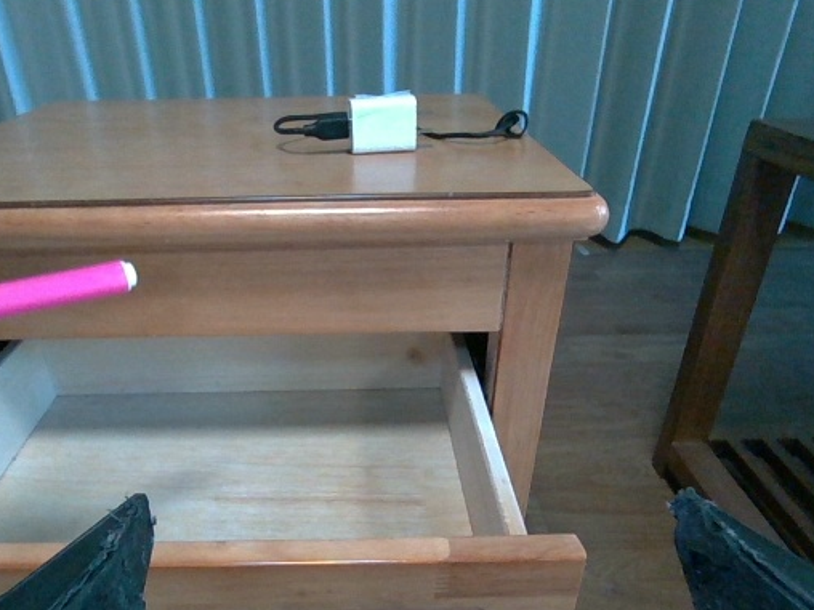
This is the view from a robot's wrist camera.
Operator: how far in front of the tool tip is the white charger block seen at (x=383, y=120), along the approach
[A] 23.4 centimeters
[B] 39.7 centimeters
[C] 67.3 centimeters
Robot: [B] 39.7 centimeters
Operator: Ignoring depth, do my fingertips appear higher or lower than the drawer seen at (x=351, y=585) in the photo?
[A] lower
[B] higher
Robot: [B] higher
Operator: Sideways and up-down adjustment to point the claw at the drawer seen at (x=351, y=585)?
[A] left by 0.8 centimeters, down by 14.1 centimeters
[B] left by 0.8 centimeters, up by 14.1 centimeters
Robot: [A] left by 0.8 centimeters, down by 14.1 centimeters
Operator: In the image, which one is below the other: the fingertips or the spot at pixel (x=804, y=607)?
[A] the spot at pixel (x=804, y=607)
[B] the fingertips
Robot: [A] the spot at pixel (x=804, y=607)
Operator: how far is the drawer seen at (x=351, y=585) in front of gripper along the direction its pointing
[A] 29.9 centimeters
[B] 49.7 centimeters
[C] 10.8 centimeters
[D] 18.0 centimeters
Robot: [C] 10.8 centimeters
